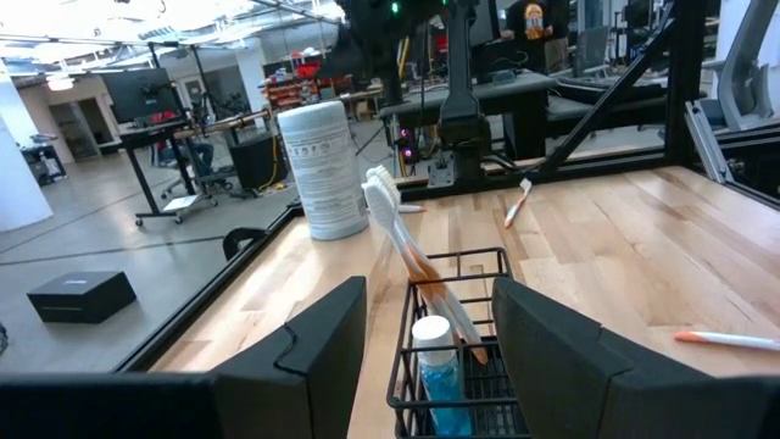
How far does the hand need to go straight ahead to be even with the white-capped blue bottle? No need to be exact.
103 mm

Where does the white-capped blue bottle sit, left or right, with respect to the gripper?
Right

